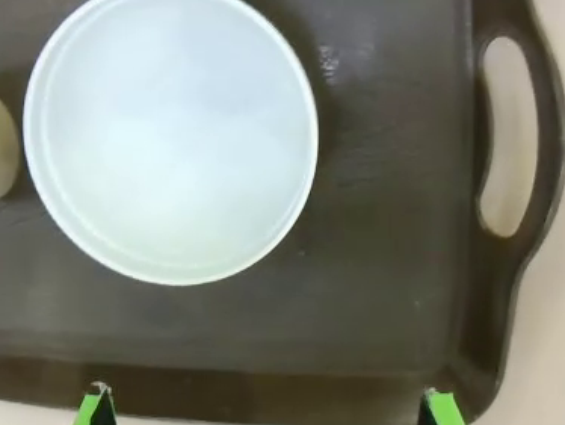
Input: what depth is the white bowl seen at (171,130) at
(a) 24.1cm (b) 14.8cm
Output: (a) 24.1cm
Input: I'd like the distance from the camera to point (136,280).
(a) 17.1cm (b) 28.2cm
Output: (b) 28.2cm
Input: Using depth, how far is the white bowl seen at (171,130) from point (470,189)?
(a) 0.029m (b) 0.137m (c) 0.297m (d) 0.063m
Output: (b) 0.137m
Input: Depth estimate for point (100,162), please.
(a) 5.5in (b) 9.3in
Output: (b) 9.3in
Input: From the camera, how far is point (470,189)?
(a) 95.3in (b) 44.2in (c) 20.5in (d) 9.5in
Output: (d) 9.5in
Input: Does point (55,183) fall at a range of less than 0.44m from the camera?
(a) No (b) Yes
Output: (b) Yes
